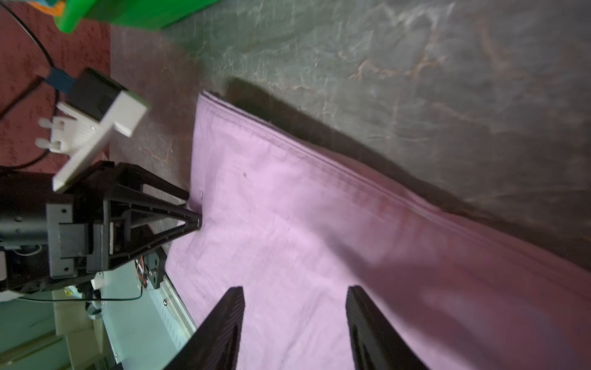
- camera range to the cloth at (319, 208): 5.0 inches.
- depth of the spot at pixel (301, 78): 6.0 inches.
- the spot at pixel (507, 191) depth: 3.6 inches.
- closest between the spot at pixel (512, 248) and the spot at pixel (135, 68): The spot at pixel (512, 248).
